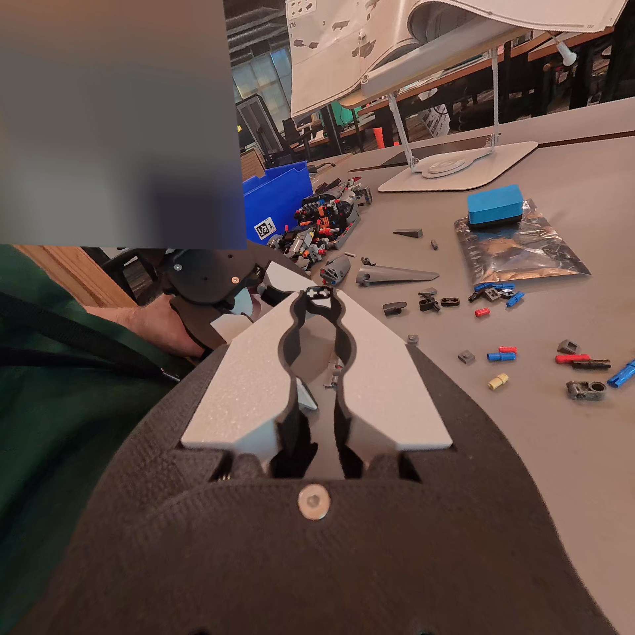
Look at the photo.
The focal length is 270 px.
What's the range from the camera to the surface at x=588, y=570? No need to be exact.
105 millimeters.
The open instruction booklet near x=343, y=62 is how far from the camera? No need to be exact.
455 millimeters.
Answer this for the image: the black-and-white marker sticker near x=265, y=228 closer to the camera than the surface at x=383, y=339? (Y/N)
N.
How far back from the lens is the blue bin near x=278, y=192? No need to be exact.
524 millimeters.
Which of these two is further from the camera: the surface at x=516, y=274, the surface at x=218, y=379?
The surface at x=516, y=274.
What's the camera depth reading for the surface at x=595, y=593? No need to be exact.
101 millimeters.
